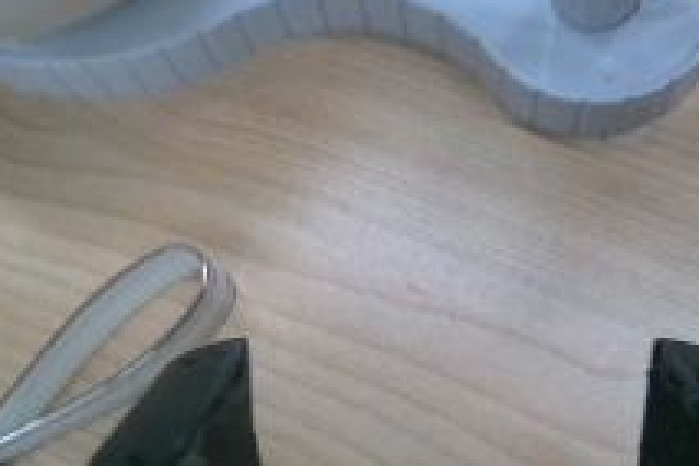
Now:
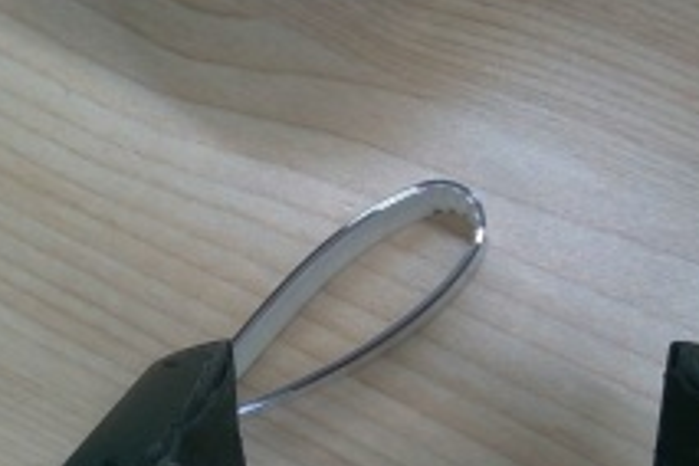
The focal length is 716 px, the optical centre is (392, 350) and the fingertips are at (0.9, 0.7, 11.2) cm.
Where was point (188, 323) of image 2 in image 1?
[9, 366]
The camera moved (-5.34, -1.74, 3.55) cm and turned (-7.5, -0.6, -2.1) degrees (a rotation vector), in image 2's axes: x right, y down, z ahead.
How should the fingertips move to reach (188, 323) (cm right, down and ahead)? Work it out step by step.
Same point in image 1: (9, 366)
Lens distortion: small
Without the rotation = (9, 366) rotated by (7.5, 0.6, 2.1) degrees = (17, 258)
Shift in x = 17 - 188 = -171 px
Pixels from centre = 17 - 392 = -375 px
Depth = (focal length * move right - pixels from centre * move ahead) / shift = (716 * (-5.34) - (-375) * 3.55) / (-171) = (-3823.44 - (-1331.25)) / (-171) = -2492.19 / (-171) = 14.6 cm
Right of the camera = (x - centre x) * depth / focal length = (188 - 392) * 14.6 / 716 = -4.2 cm
Down from the camera = (y - centre y) * depth / focal length = (323 - 350) * 14.6 / 716 = -0.6 cm
Offset = (right, down, depth) - fingertips = (-4.2, -0.6, 14.6) - (0.9, 0.7, 11.2) = (-5.1, -1.3, 3.4) cm
Between the fingers? no
